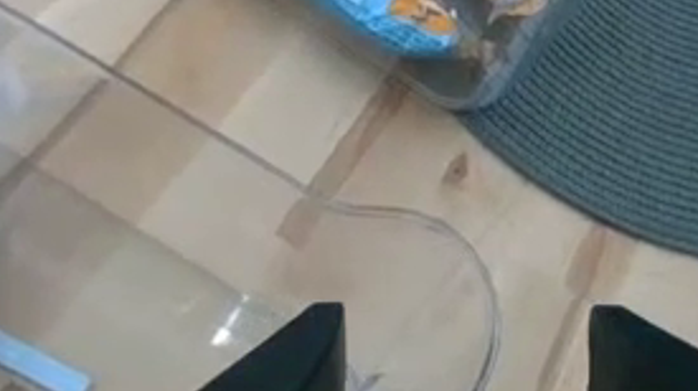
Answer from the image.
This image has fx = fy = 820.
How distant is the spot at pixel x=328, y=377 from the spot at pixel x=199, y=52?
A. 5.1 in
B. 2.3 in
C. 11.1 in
C
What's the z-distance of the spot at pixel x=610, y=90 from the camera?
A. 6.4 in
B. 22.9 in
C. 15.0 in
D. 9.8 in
C
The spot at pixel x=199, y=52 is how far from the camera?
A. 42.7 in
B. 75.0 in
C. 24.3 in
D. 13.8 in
D
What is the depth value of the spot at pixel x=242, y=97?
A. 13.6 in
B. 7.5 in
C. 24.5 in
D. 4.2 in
A
